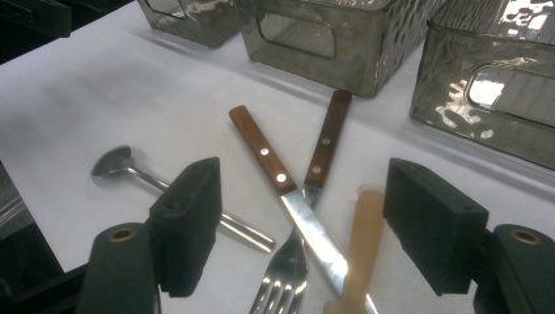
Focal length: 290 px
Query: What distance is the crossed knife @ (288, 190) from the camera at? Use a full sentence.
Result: Relative to the camera, the crossed knife @ (288, 190) sits at a depth of 190mm.
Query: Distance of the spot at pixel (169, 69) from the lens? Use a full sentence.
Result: The camera sees the spot at pixel (169, 69) at a depth of 331mm.
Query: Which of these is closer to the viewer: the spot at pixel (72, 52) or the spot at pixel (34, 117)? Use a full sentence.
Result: Between the spot at pixel (72, 52) and the spot at pixel (34, 117), the one closer to the camera is the spot at pixel (34, 117).
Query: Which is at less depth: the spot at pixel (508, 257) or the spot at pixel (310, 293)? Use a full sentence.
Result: Of the spot at pixel (508, 257) and the spot at pixel (310, 293), the lower depth value goes to the spot at pixel (508, 257).
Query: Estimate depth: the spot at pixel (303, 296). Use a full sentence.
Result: As far as I can tell, the spot at pixel (303, 296) is 154mm from the camera.
